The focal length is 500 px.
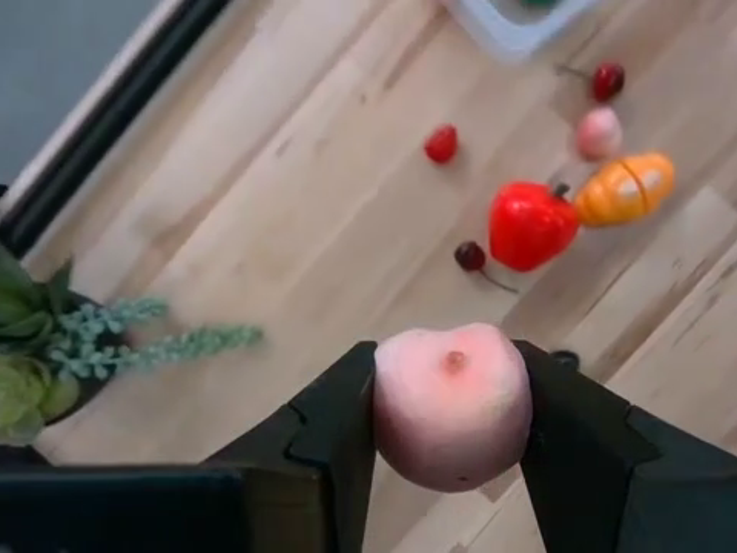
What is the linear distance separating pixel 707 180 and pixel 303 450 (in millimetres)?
386

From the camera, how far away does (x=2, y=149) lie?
57.02 inches

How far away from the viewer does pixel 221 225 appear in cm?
39.1

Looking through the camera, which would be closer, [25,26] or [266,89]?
[266,89]

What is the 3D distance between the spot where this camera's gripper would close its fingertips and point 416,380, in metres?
0.02

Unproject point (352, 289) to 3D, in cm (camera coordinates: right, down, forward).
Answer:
(-1.1, 1.0, 37.6)

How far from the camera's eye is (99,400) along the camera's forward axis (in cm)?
40.6

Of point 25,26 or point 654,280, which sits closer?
point 654,280

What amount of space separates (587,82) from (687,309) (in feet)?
0.59

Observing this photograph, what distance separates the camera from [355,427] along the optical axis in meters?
0.08

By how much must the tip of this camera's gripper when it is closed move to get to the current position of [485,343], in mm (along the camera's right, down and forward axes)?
(4, -7, -16)

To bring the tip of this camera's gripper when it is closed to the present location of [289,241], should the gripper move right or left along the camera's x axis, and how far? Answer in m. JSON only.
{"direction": "left", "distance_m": 0.077}

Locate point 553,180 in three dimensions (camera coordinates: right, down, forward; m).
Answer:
(0.136, -0.070, 0.355)

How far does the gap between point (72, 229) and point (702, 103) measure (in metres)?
0.49

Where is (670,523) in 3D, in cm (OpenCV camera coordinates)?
(3.2, 2.6, 5.0)

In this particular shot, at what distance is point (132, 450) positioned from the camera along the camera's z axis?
1.318 ft

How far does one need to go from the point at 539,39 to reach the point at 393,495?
328 millimetres

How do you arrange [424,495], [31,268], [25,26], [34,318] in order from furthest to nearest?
[25,26] > [31,268] > [424,495] > [34,318]

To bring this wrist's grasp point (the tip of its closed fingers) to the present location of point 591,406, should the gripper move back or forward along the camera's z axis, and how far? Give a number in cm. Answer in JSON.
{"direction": "back", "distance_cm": 3.6}

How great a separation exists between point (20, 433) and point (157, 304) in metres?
0.12

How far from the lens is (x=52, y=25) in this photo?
1.43 meters

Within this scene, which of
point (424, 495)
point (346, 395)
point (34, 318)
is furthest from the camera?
point (424, 495)

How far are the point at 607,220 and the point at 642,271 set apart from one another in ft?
0.16

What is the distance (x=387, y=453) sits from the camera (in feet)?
0.30

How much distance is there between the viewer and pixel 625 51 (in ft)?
1.14

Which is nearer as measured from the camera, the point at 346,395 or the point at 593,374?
the point at 346,395

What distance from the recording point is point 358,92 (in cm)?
37.6
